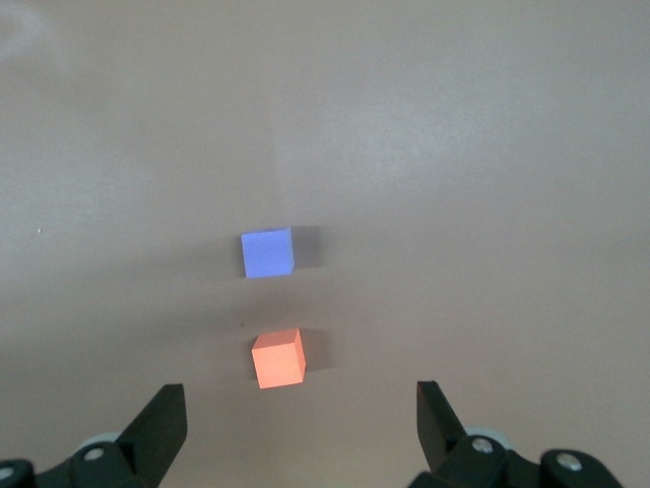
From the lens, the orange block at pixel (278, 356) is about 54.6 centimeters away.
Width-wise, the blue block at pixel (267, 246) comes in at 6.5 centimeters.
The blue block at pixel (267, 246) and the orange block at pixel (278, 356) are 15.5 centimeters apart.
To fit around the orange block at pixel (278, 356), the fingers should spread 6.8 centimeters.
